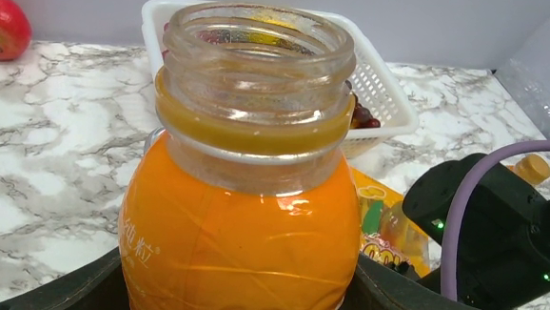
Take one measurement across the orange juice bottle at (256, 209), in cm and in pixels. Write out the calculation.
True span ≈ 5.6 cm
Endpoints: (122, 209), (358, 209)
Span in pixels = 358 - 122 = 236 px
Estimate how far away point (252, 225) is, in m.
0.073
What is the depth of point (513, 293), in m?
0.267
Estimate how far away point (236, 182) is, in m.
0.072
